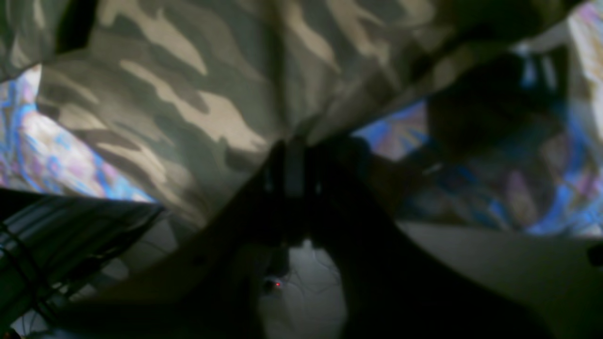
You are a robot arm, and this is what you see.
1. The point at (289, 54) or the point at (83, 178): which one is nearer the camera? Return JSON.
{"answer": "point at (289, 54)"}
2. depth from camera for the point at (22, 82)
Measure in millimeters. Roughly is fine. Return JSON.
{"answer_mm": 158}
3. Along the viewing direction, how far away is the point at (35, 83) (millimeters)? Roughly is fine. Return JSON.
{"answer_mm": 157}
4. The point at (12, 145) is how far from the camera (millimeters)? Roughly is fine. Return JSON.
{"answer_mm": 180}
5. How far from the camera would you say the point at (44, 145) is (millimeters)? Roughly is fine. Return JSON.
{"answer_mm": 175}
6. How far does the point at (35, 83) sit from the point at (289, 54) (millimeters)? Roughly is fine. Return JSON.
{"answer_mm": 164}
